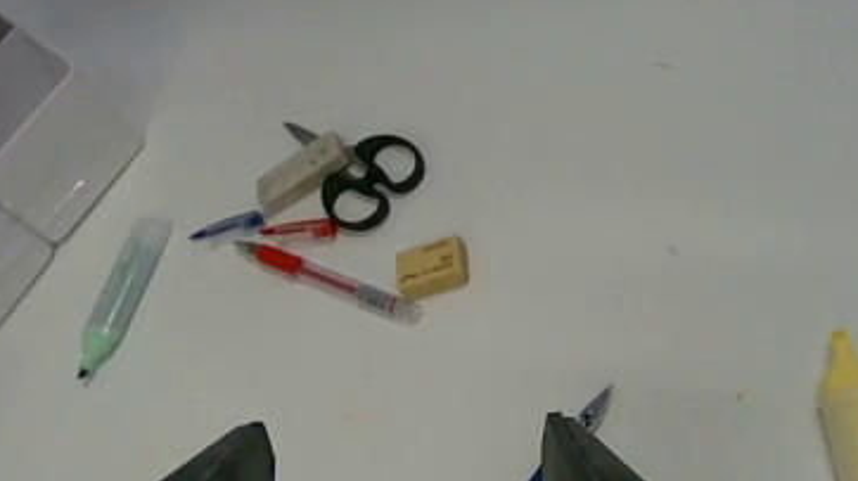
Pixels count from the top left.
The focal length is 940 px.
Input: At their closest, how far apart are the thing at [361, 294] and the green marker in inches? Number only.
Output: 2.5
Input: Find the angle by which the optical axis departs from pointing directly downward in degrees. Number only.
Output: 42
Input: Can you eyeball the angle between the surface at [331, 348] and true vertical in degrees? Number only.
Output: 90
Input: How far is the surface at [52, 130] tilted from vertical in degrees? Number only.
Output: 1
